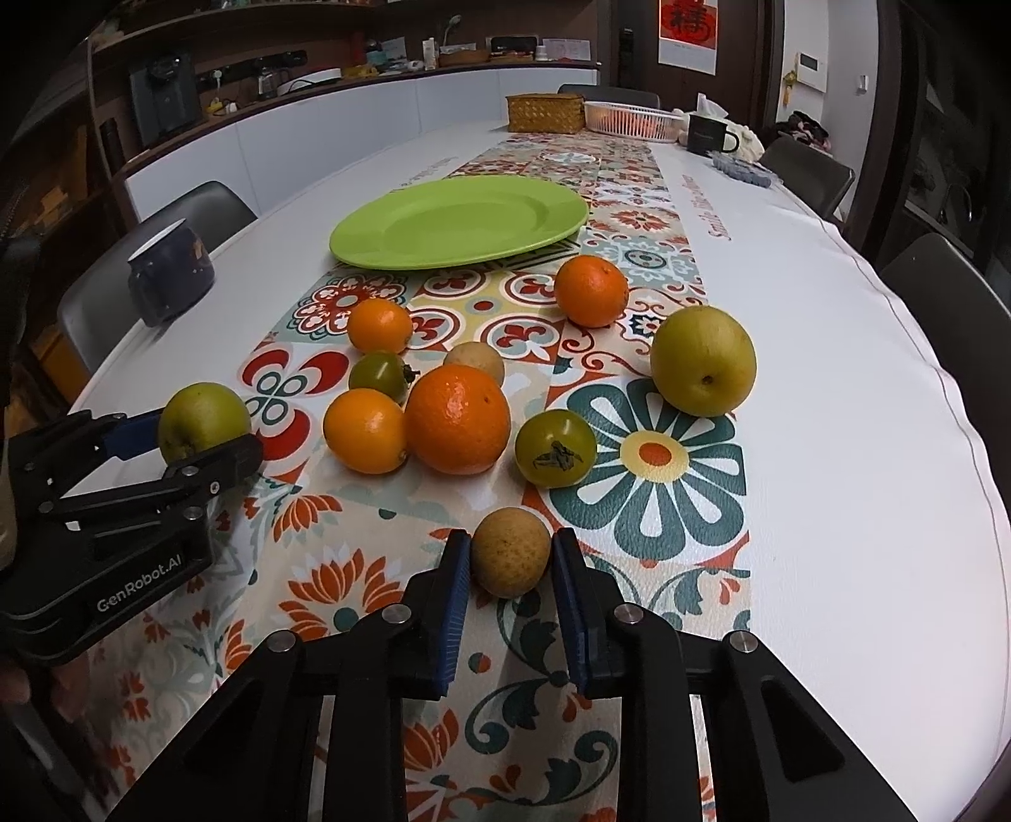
<question>I'm about to grab the green tomato-like fruit @ 555,448. How wide is it? Answer in cm. A rough figure will do. Say it as you would aloud.</question>
<answer>Three centimetres.</answer>
<question>Which one is less deep in the scene, the small round brown fruit @ 510,557 or the green tomato-like fruit @ 555,448?</question>
<answer>The small round brown fruit.</answer>
<question>What is the true 3D distance from the yellow pear @ 703,361 to the green tomato-like fruit @ 555,448? Answer in cm. A rough figure will do. Say it as you would aloud.</question>
<answer>Seven centimetres.</answer>
<question>distance from camera to the yellow pear? Answer in cm. A rough figure will do. Say it as you would aloud.</question>
<answer>Fourteen centimetres.</answer>
